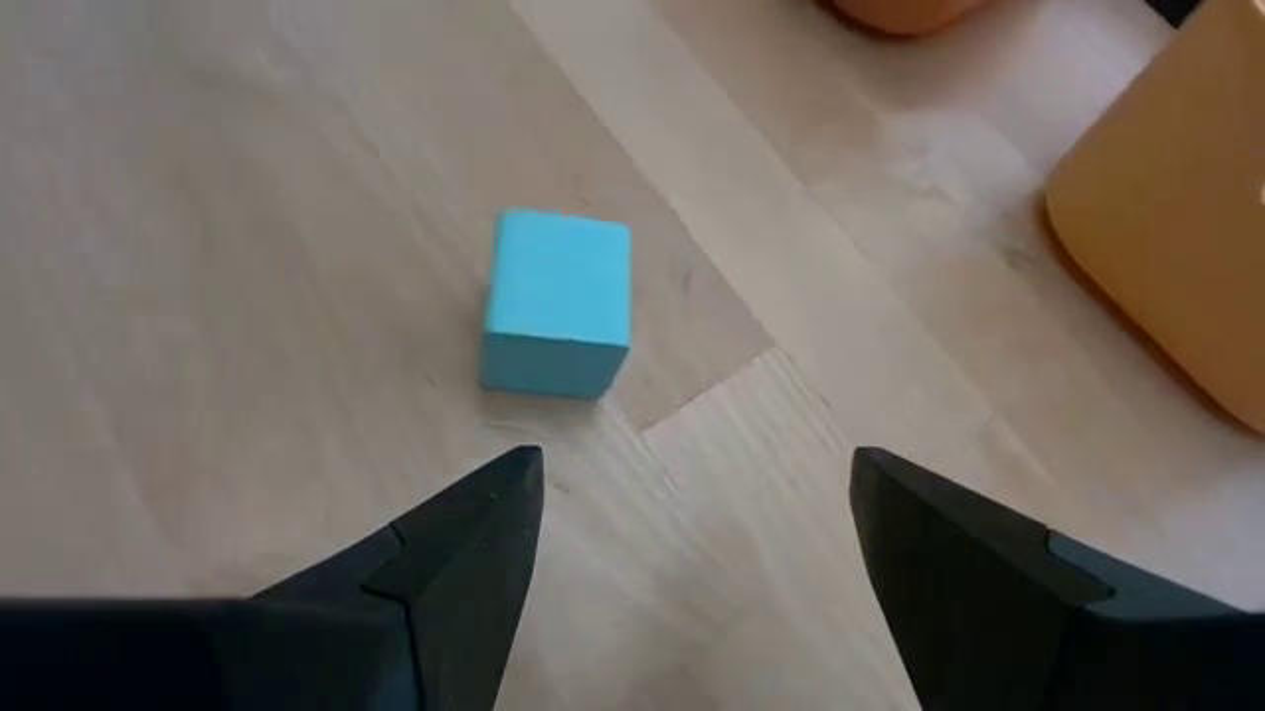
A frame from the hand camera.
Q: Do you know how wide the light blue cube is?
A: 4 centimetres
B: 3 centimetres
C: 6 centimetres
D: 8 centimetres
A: B: 3 centimetres
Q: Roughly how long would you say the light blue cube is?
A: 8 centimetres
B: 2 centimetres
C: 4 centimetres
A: C: 4 centimetres
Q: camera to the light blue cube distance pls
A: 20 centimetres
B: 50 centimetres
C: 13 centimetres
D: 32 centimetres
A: C: 13 centimetres
